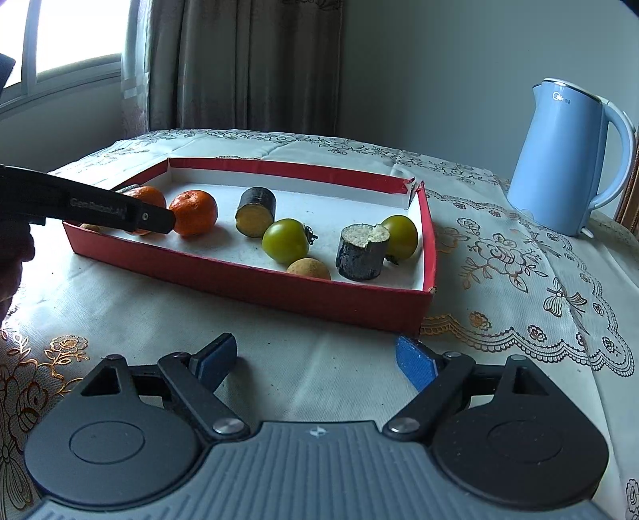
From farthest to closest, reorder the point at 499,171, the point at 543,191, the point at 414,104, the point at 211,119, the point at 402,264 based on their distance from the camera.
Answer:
the point at 414,104 > the point at 499,171 > the point at 211,119 > the point at 543,191 > the point at 402,264

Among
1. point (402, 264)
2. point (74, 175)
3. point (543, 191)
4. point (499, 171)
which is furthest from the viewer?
point (499, 171)

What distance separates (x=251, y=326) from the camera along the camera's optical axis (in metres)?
0.177

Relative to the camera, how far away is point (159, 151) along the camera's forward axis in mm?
510

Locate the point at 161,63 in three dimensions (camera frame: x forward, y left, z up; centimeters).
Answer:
(65.0, 46.4, 60.7)

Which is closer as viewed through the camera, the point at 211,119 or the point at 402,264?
the point at 402,264

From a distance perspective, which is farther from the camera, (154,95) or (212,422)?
(154,95)

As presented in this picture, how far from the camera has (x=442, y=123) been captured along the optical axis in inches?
39.48

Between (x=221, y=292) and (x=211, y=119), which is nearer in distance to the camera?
(x=221, y=292)

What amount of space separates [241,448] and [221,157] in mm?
502

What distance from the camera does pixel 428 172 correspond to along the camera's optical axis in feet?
1.559

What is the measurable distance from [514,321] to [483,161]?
3.336 feet

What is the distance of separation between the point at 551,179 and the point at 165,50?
39.28 inches

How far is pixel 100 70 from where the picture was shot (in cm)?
62.6

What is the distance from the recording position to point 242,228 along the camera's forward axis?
0.815ft

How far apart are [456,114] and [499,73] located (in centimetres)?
25.5

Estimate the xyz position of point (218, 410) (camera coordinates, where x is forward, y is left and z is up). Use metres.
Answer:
(0.063, 0.024, -0.034)

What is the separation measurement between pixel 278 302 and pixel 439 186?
351mm

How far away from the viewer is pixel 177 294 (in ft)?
0.631

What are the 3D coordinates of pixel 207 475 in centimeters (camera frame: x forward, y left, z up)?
(4.1, 1.9, -3.7)

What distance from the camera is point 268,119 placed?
40.10 inches

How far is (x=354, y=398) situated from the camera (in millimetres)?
142

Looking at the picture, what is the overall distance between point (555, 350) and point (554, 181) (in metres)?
0.304
